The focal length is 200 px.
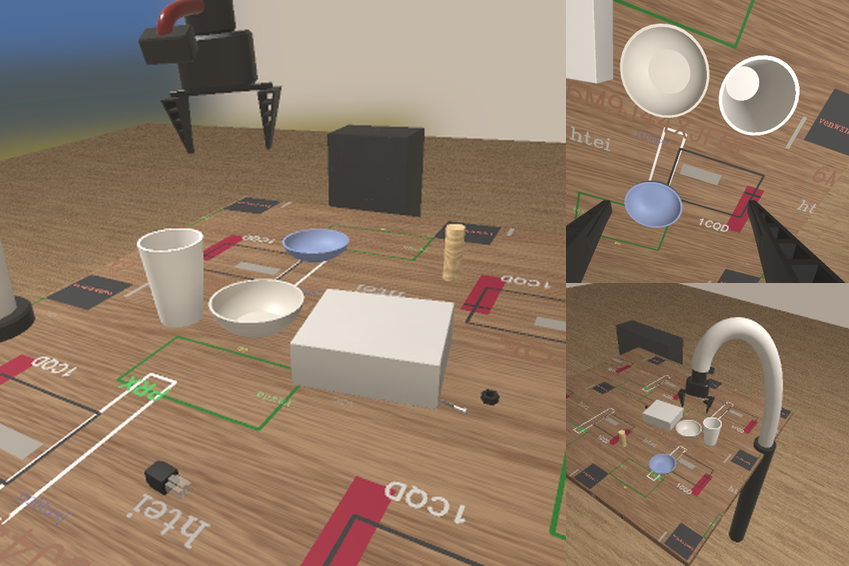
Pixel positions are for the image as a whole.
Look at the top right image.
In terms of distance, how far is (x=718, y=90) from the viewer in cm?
27.3

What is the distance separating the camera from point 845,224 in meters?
1.316

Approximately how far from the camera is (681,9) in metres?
0.236

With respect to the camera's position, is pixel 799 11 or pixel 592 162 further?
pixel 592 162

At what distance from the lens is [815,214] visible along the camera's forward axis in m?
1.282

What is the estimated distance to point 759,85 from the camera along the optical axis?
0.262 m

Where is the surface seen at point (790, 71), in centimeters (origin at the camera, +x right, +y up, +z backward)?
(7.0, 5.9, -17.3)

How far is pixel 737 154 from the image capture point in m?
0.312

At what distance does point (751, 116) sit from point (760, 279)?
384mm

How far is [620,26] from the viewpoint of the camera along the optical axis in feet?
0.796

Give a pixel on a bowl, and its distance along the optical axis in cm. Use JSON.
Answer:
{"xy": [664, 70], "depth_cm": 25.9}

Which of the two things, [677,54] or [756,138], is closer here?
[677,54]

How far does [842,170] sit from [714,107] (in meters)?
0.225

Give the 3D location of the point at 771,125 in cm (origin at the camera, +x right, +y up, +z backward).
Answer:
(6.2, 1.6, -19.8)

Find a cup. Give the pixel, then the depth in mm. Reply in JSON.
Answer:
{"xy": [758, 95], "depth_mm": 260}

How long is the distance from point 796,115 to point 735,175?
0.127 meters

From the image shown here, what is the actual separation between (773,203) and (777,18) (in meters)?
0.275

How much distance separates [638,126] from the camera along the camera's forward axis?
293 mm

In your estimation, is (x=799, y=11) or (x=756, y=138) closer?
(x=799, y=11)
